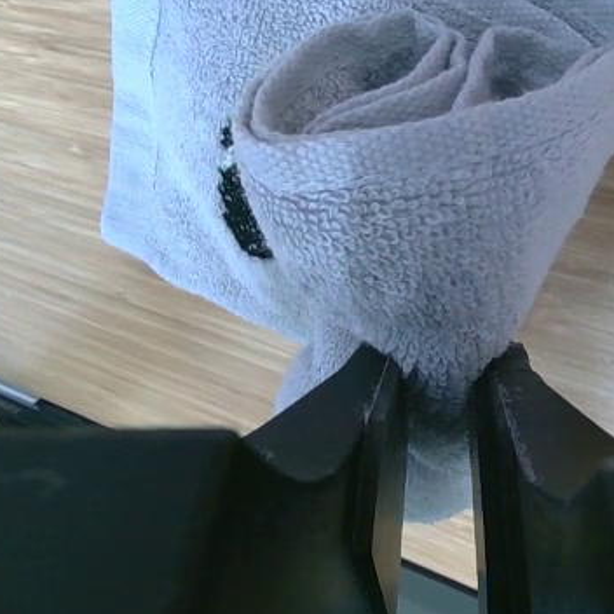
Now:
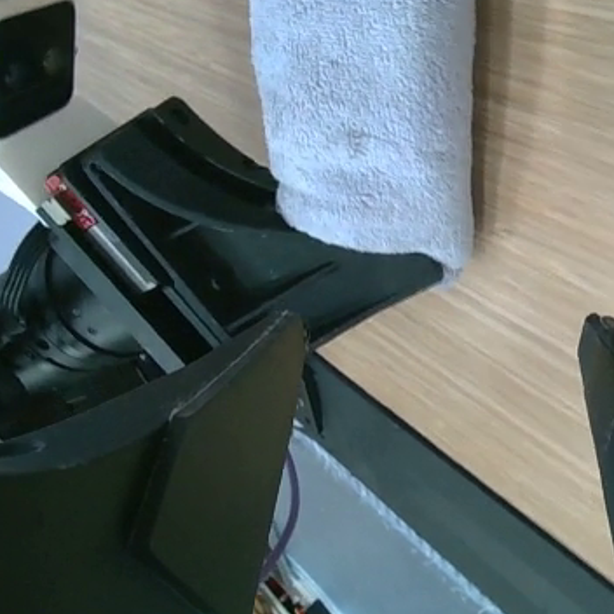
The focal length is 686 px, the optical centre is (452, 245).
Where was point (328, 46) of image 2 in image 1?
moved
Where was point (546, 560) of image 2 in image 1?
[429, 592]
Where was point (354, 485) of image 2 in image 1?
hidden
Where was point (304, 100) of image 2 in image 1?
moved
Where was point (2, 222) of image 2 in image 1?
out of view
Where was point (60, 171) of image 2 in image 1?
moved
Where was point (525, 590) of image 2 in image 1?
out of view
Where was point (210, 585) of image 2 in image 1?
on the gripper
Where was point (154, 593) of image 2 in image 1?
on the gripper
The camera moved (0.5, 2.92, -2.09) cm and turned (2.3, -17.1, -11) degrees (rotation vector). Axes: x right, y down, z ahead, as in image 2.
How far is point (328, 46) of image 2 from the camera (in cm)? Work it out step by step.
Match in image 1: it moved, so can't triangulate
Depth by eye ≈ 19.1 cm
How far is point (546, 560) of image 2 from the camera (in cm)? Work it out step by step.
Match in image 1: (429, 592)
Lens distortion: small
Corrected for the turn = (429, 592) rotated by (-2.3, 17.1, 11) degrees = (566, 644)
Parallax in y = 644 - 560 = 84 px
Pixels from centre = 644 - 245 = 399 px
Depth = (focal length * move down - pixels from centre * move ahead) / parallax = (686 * 2.92 - 399 * (-2.09)) / 84 = (2003.12 - (-833.91)) / 84 = 2837.03 / 84 = 33.8 cm
